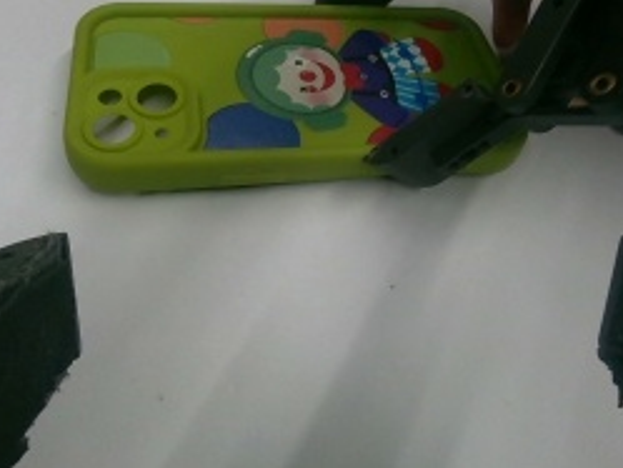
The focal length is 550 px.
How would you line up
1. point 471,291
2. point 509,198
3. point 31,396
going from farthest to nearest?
1. point 509,198
2. point 471,291
3. point 31,396

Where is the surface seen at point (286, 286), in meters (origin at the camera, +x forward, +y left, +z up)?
(0.161, 0.008, -0.015)

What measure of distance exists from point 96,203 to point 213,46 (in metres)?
0.071

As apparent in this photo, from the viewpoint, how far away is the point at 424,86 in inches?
7.69

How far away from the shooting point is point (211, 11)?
0.199 metres

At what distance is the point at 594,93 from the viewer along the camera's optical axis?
135 millimetres

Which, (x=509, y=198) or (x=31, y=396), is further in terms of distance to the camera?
(x=509, y=198)

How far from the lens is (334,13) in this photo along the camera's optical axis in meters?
0.205

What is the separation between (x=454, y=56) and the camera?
207 millimetres

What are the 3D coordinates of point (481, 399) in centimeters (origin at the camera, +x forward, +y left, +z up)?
(15.3, -4.7, -4.6)

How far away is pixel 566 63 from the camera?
0.463ft

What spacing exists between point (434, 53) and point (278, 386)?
0.135 metres

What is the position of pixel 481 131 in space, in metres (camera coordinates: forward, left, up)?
(0.153, -0.047, 0.029)

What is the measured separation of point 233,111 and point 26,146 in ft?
0.226

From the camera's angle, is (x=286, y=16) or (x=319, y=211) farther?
(x=286, y=16)

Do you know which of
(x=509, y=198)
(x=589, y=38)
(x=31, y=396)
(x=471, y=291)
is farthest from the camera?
(x=509, y=198)

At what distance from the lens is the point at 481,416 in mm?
151

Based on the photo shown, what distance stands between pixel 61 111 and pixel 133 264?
0.066 meters

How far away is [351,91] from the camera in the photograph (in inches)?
7.44

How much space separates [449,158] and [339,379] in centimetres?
7.0

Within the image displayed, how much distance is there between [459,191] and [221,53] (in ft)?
0.317

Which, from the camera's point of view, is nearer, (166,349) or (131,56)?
(166,349)

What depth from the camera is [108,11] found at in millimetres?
192
